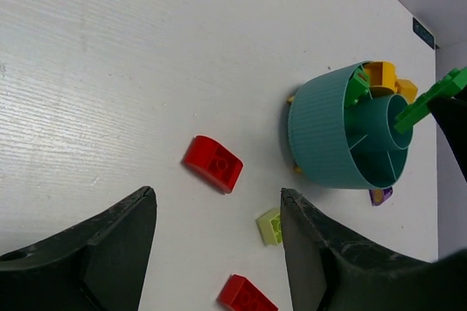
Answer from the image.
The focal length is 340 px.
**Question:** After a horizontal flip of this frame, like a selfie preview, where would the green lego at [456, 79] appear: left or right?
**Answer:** left

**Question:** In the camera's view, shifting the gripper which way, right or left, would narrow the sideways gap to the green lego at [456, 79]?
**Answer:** right

